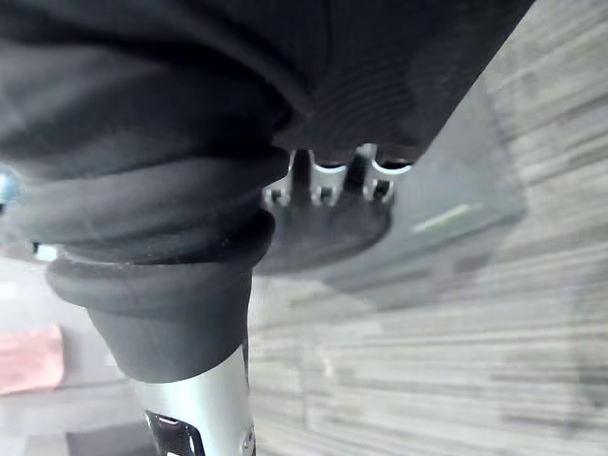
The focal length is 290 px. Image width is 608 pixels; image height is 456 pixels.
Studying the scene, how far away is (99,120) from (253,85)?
0.073 ft

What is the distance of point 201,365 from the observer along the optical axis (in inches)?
2.92

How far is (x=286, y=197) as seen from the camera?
0.149 metres

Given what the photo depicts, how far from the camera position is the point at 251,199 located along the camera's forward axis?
0.058 metres

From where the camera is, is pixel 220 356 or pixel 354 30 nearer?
pixel 354 30

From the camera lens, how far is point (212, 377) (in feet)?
0.255

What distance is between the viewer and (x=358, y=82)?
0.176 feet

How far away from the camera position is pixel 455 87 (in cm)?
5.9

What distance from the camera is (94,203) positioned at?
4.4 centimetres

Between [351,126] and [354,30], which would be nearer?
[354,30]

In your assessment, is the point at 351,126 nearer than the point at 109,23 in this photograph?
No

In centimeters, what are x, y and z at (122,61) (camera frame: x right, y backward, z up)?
(-2.2, -3.5, 2.0)

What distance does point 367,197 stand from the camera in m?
0.145

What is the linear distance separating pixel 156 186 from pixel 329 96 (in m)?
0.035

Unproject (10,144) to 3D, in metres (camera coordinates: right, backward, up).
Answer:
(-0.040, -0.038, 0.011)

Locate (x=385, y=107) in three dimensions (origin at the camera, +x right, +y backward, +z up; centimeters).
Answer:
(1.7, -6.2, 2.5)

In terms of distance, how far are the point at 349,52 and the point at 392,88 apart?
0.047 ft

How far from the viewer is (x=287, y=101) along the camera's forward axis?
0.052 m

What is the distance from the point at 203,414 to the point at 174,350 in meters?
0.026
